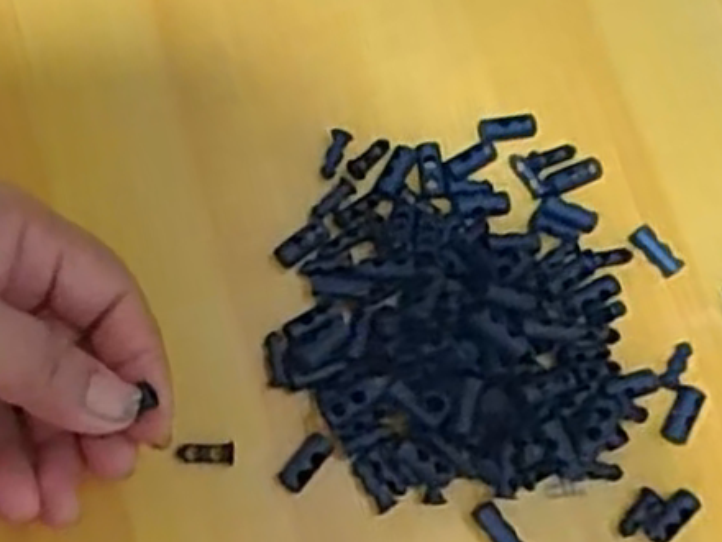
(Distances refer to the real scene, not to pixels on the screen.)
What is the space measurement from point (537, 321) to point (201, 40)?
144 mm

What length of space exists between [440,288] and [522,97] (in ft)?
0.256

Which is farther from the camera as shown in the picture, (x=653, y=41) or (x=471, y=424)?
(x=653, y=41)

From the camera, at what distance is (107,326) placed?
0.305 meters

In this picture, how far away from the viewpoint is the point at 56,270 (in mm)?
295

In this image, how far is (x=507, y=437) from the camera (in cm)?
35.4

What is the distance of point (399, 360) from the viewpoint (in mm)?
351

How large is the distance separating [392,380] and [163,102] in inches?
4.70

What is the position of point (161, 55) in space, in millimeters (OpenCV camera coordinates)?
(-68, -74, 377)

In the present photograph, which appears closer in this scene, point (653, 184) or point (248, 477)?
point (248, 477)

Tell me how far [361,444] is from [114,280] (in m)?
0.092

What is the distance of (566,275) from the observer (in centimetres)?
38.0

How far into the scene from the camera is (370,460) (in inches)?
13.62

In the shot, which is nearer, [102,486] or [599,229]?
[102,486]

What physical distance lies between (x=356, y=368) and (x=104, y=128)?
116 mm

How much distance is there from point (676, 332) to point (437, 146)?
9.6 centimetres

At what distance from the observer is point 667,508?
369mm

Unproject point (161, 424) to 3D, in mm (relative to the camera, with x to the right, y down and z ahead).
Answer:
(-54, 42, 304)

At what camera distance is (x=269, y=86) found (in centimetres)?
37.9

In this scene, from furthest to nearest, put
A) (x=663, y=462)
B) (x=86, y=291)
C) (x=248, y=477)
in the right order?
(x=663, y=462) > (x=248, y=477) > (x=86, y=291)

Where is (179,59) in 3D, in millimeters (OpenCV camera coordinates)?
(-62, -72, 377)

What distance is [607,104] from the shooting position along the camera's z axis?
1.327 ft

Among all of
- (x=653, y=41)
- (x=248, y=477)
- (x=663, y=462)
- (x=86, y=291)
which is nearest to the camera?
(x=86, y=291)
